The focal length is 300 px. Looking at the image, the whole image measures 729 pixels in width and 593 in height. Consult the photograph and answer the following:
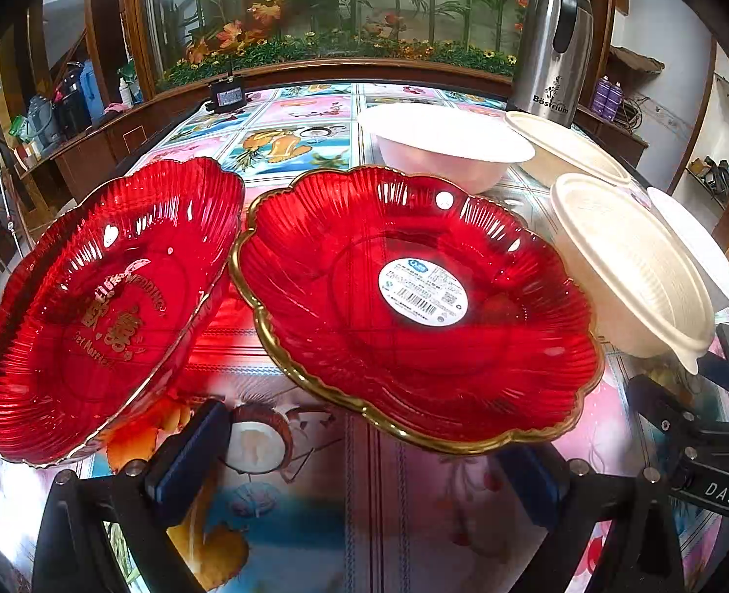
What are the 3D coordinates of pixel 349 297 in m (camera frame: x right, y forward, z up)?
(-0.007, 0.145, -0.001)

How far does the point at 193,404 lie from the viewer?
0.108 m

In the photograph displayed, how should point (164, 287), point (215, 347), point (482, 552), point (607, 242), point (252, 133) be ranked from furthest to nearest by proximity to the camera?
point (252, 133) > point (607, 242) > point (164, 287) > point (215, 347) > point (482, 552)

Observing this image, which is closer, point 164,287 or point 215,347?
point 215,347

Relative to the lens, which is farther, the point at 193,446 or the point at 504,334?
the point at 504,334

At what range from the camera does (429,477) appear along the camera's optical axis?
94 millimetres

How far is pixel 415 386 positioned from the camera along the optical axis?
0.116 meters

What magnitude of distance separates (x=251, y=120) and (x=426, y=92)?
1.000ft

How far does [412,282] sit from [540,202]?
16.1 cm

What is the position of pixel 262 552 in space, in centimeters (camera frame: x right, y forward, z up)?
(-3.6, 7.3, -9.0)

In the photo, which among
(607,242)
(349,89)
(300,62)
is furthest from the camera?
(300,62)

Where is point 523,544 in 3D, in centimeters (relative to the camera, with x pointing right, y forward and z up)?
(6.2, 7.3, -9.3)

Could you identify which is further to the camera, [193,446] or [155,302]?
[155,302]

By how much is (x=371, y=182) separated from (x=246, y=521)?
175 mm

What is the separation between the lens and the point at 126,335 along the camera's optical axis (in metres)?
0.127

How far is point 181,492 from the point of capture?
0.062 metres

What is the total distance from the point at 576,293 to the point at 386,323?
93 millimetres

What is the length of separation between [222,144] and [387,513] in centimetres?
36.2

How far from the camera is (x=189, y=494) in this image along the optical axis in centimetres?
6.6

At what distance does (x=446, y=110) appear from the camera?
22.9 centimetres

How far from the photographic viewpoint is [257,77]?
0.897 meters

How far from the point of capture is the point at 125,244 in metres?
0.170

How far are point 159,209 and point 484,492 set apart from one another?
0.244 m
